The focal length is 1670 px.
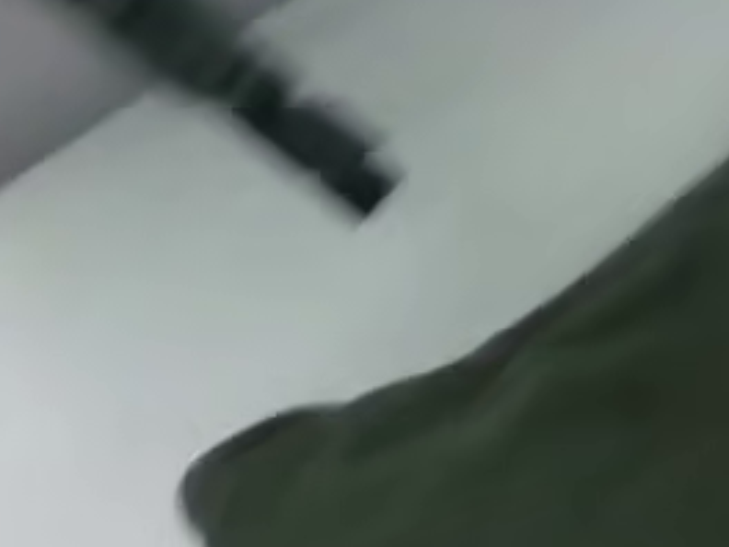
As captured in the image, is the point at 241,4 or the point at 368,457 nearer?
the point at 368,457

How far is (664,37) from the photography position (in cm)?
55.1

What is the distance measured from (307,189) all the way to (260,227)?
0.072ft

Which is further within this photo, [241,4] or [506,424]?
[241,4]

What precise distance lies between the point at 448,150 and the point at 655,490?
206 mm

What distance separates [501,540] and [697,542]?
4.8 cm

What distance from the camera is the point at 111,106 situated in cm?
75.6

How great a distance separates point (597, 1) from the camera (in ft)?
1.939

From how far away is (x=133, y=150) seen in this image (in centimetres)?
69.3

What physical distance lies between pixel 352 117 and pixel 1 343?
0.155m

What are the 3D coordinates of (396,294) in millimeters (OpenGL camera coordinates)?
(10, -6, -515)

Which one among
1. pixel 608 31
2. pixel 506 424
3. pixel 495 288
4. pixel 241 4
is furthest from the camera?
pixel 241 4

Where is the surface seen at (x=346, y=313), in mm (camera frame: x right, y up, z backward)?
(-6, -13, -521)

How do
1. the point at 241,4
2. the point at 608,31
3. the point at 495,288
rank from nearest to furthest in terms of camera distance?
the point at 495,288 < the point at 608,31 < the point at 241,4

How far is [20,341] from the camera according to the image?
0.614 m

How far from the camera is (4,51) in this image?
0.735 meters

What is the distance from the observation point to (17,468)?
1.791 ft

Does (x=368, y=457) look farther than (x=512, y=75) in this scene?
No

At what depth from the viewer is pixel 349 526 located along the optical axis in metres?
0.416

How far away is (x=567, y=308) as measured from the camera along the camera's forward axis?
449mm

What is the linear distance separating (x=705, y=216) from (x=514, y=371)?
68 mm

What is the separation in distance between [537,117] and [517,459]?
174 mm

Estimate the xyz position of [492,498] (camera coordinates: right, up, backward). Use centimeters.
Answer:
(3.1, -5.4, -40.5)
